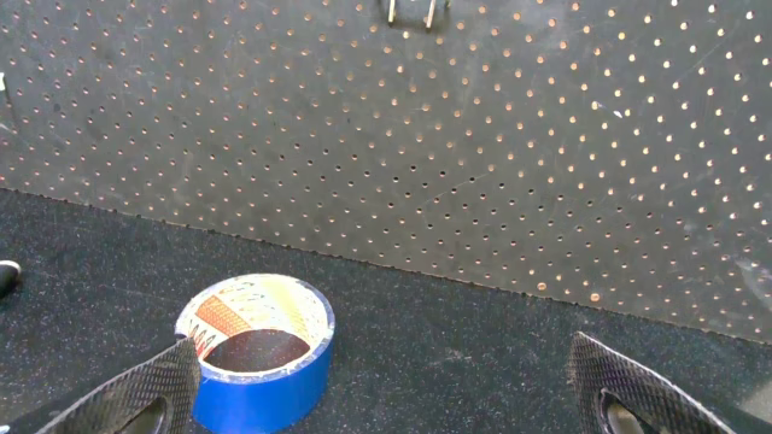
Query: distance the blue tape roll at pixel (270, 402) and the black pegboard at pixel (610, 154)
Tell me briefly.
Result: About 12.1 in, straight-line.
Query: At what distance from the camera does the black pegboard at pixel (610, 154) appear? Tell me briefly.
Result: Somewhere near 12.5 in.
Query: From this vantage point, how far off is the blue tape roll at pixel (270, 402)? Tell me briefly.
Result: Its depth is about 8.6 in.
